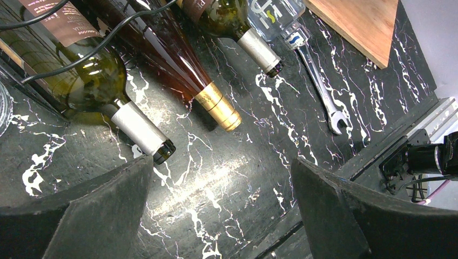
If the arm swaps the places of the wrench at pixel (x=336, y=117) and the bottle at pixel (x=43, y=46), which way does the wrench at pixel (x=336, y=117) travel in the image, right or left?
left
If the bottle at pixel (x=43, y=46) were pushed sideways toward the image's middle, would it go right or left?
right
If this photo were converted to a disparity image with closer points shown lighter, which would be darker, the bottle at pixel (x=43, y=46) or the wrench at pixel (x=336, y=117)?
the wrench
Trimming the picture strip by strip from its top, does the wrench at pixel (x=336, y=117) survive longer than the bottle at pixel (x=43, y=46)?
yes
